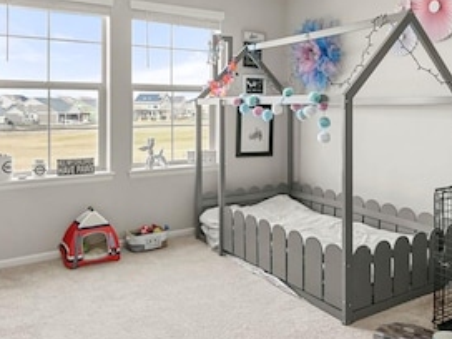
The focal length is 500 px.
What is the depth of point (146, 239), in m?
3.926
